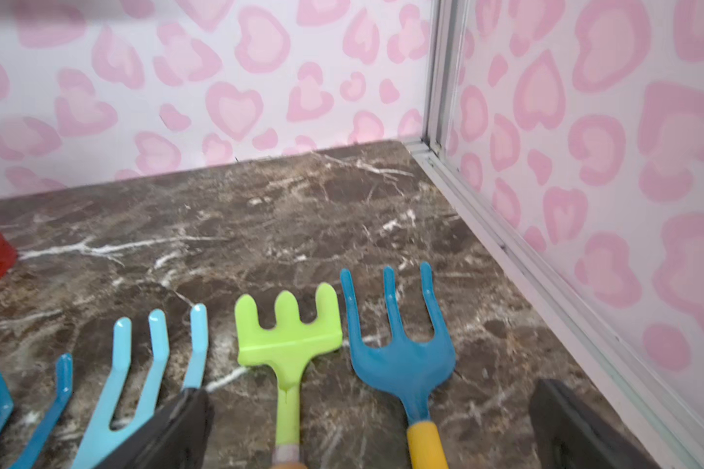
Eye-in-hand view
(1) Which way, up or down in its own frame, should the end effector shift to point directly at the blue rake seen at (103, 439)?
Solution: down
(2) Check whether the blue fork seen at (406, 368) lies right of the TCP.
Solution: yes
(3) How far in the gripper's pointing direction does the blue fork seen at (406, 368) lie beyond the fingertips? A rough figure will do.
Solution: about 9 cm
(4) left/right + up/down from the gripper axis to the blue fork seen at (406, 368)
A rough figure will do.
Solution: 2 cm to the right, 9 cm down
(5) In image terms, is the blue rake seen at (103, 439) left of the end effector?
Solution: yes
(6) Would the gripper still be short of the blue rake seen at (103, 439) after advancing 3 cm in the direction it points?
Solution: yes
